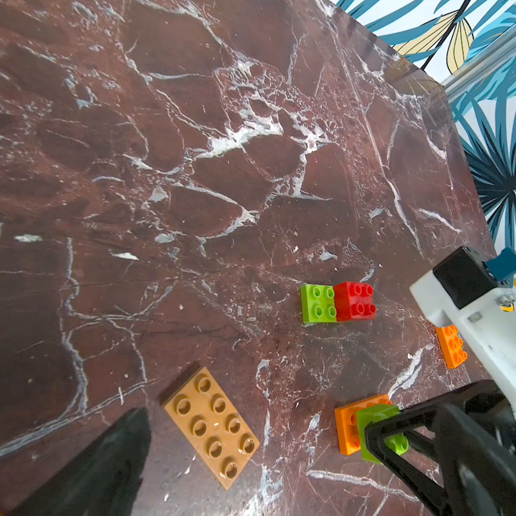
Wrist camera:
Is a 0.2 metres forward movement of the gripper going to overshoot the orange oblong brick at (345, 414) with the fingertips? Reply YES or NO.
YES.
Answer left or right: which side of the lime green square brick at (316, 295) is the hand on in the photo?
Left.
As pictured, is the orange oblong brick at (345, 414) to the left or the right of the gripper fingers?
Right.
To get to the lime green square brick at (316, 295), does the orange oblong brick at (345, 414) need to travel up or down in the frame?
Up.
